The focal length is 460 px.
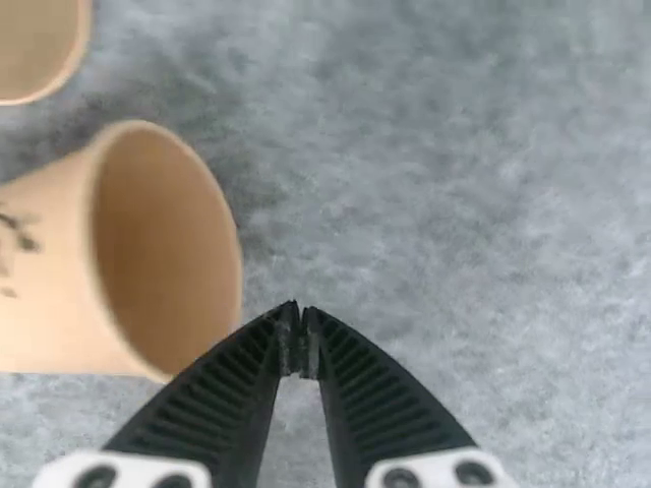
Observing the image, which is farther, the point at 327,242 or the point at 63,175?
the point at 327,242

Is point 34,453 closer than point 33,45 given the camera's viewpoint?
No

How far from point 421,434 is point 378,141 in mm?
108

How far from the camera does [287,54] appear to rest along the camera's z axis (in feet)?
0.51

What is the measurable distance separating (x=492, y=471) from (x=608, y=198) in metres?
0.14

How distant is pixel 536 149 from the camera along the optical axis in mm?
166

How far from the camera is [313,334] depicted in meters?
0.12

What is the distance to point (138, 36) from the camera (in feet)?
0.51

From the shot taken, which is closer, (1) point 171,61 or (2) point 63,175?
(2) point 63,175

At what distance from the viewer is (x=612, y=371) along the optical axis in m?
0.20

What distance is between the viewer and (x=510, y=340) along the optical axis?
0.630 ft

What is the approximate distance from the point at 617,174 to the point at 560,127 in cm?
2.9

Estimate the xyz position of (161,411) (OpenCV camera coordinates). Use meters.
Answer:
(-0.033, 0.032, 0.088)

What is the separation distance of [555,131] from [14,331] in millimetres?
179

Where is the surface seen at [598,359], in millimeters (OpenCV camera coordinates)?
(112, 48, 195)

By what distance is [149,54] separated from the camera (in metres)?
0.16

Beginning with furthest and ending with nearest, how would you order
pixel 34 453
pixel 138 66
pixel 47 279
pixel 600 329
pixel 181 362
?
pixel 34 453, pixel 600 329, pixel 138 66, pixel 181 362, pixel 47 279

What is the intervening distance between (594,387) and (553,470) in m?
0.05

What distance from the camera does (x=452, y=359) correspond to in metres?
0.20

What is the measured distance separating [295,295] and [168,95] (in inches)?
3.47

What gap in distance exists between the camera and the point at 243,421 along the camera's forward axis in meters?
0.09

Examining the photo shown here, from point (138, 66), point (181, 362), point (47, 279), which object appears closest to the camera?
point (47, 279)

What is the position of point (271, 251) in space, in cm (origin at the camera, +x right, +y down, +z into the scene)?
(-2.5, 0.3, 18.0)
